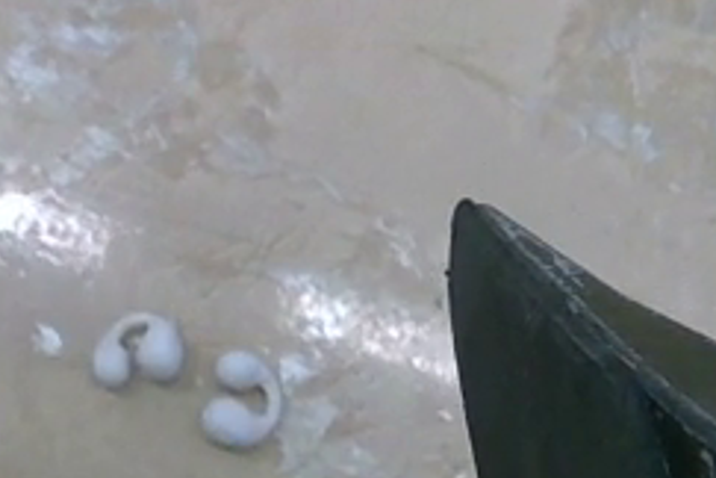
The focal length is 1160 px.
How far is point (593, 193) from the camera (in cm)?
36.2
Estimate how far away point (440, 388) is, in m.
0.346
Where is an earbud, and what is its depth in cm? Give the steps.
Pixel: (145, 340)
Opposite edges: (92, 357), (180, 344)
Apparent size = √((180 − 92)² + (357 − 344)²) = 89 px
Actual size ≈ 2.7 cm
Depth = focal length × actual size / apparent size = 1160 × 2.7 / 89 = 35.2 cm
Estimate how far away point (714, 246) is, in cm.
35.3
